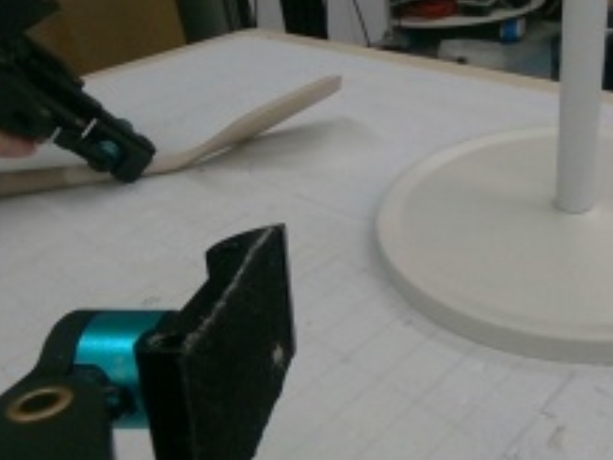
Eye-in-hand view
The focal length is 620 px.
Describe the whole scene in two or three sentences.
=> A black and teal gripper is in the foreground over a white tabletop, and another black gripper at the upper left is at a long wooden utensil. On the right is a round, off-white base with a white pole rising from it. Some blurry clutter is visible in the background beyond the table.
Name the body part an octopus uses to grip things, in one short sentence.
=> An octopus grips things with the suckers on its arms.
Of the two, the spatula at 252,119 and the point at 351,7, which is closest to the camera?
=> the spatula at 252,119
Give me the depth of the point at 15,12. Answer in cm.
=> 38.8 centimeters
Next: the point at 18,218 or the point at 566,207, which is closer to the camera?
=> the point at 566,207
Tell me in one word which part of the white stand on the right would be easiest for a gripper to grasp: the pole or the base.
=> Pole
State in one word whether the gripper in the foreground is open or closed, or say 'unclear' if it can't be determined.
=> Unclear
